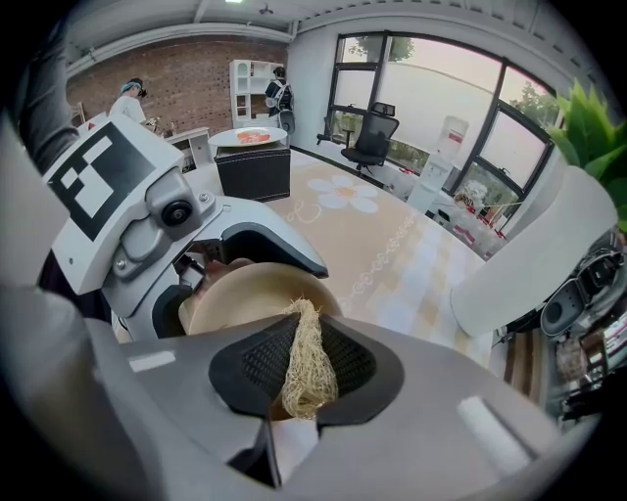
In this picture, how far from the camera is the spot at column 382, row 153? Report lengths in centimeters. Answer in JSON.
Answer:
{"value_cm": 175.3}
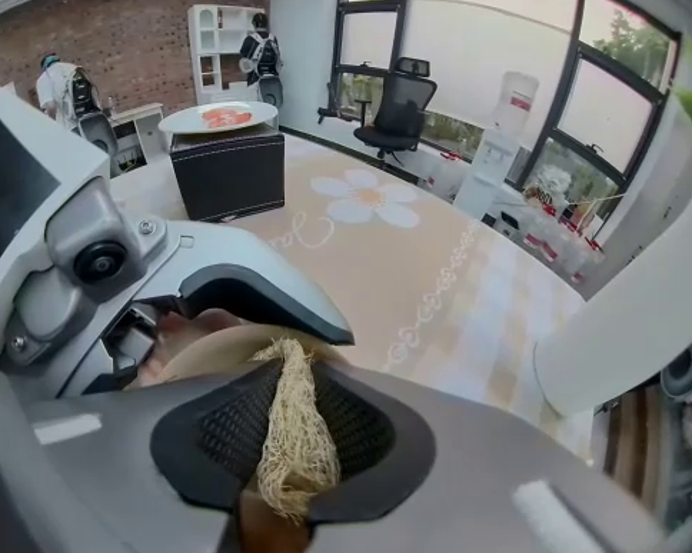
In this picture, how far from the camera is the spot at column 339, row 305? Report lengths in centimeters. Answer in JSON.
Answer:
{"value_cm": 19.2}
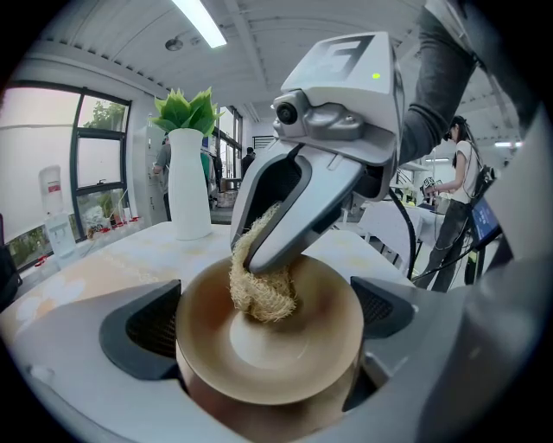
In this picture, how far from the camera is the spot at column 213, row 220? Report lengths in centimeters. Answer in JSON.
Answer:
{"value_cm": 253.9}
